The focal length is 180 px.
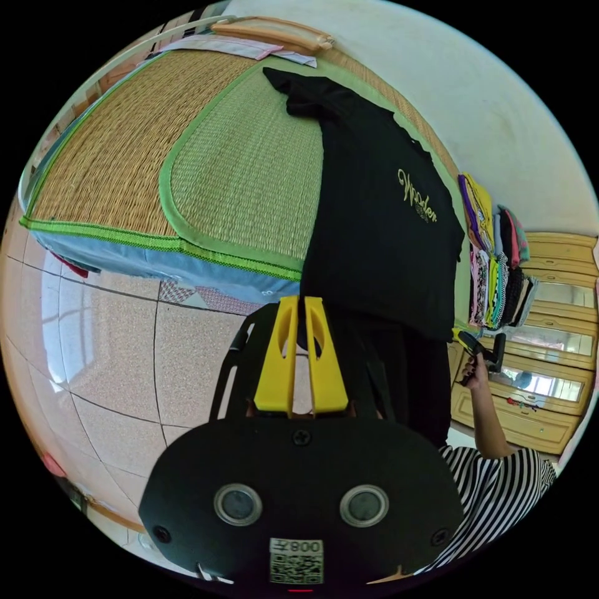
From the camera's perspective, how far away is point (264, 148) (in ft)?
0.57

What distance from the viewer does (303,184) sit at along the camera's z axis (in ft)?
0.68

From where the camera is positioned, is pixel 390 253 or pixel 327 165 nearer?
pixel 327 165

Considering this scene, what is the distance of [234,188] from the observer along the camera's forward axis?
0.17 m

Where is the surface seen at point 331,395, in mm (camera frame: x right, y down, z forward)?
(12, 36, 64)

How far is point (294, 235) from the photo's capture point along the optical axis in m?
0.21

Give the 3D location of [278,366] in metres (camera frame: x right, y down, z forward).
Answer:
(-0.010, 0.027, 0.075)

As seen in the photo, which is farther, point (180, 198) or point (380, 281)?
point (380, 281)

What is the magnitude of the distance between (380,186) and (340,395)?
14.83 inches

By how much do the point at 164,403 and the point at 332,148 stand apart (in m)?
1.10

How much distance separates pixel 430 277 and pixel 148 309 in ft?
3.21

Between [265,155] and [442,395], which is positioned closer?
[265,155]

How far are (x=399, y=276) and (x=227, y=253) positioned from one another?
30.8cm

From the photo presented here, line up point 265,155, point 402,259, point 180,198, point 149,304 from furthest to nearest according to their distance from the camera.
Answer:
point 149,304 > point 402,259 > point 265,155 > point 180,198

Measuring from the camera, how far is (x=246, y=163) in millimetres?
168

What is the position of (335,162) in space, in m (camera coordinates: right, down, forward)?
(0.055, -0.233, 0.228)

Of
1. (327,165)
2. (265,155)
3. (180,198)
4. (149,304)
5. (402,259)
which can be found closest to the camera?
(180,198)

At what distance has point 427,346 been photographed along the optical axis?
412mm

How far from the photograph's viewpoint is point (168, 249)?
14.4 cm

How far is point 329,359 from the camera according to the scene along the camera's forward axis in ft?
0.26

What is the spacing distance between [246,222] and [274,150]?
4.69 inches

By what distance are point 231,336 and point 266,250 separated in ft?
2.16

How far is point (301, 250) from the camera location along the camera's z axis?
0.22m
